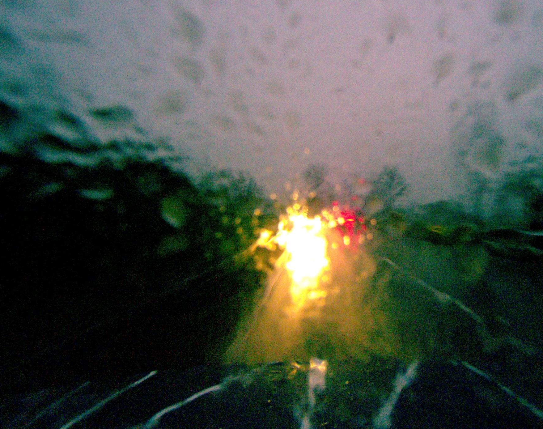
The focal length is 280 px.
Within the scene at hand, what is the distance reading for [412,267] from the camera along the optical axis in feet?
26.0

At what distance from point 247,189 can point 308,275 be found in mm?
67557

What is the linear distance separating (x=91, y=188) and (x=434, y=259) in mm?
12709

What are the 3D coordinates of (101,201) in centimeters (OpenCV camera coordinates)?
(-597, -44, 1148)

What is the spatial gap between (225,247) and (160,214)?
146 inches

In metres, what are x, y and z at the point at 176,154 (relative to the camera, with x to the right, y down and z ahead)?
(-12.27, -8.01, 40.77)

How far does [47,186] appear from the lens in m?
10.0

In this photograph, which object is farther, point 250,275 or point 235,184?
point 235,184

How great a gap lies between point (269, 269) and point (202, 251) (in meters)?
4.64

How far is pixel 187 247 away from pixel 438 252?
10.2 meters

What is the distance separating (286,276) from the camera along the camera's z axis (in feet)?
26.2

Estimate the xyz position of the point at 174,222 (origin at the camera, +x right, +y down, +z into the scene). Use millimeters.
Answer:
(-4431, 393, 14427)

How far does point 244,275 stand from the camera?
8734 millimetres

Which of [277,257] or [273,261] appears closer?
[273,261]

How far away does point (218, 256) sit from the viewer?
13416mm

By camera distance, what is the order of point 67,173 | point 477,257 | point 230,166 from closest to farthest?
1. point 477,257
2. point 67,173
3. point 230,166

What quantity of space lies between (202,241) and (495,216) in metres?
13.2

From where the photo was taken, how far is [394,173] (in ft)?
94.7

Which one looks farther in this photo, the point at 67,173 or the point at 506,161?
the point at 67,173

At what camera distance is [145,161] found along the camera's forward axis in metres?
22.1

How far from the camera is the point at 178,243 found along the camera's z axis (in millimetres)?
12355

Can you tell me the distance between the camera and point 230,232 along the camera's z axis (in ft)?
66.2

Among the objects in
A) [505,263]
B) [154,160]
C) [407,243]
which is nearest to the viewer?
[505,263]
